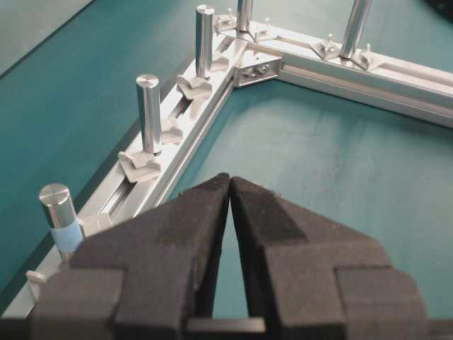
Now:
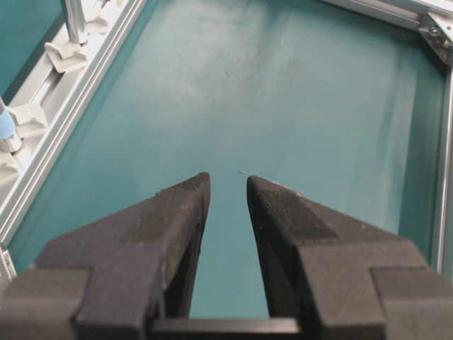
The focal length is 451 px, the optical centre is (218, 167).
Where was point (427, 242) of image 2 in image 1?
out of view
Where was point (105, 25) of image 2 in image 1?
[179, 135]
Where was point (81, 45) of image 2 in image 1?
[155, 155]
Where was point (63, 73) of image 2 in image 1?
[135, 183]
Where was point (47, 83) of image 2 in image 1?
[118, 193]
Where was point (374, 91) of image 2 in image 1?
out of view
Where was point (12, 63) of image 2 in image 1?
[82, 173]
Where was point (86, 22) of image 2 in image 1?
[162, 133]
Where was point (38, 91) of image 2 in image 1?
[108, 201]
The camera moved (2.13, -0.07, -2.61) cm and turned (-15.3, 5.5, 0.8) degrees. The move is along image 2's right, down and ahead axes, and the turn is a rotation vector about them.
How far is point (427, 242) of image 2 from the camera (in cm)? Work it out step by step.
Same point in image 1: out of view, so can't triangulate
Estimated depth ≈ 28.1 cm
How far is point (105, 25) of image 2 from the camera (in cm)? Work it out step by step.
Same point in image 1: (179, 135)
Lens distortion: small
With the camera's turn undone = (179, 135) rotated by (15.3, -5.5, -0.8) degrees = (130, 8)
Disparity in x = 130 − 105 = 25 px
Pixels from centre = 130 − 218 = -88 px
Depth = (focal length × move right − pixels from centre × move ahead) ÷ disparity = (451 × 2.13 − (-88) × (-2.61)) ÷ 25 = (960.63 − 229.68) ÷ 25 = 730.95 ÷ 25 = 29.2 cm
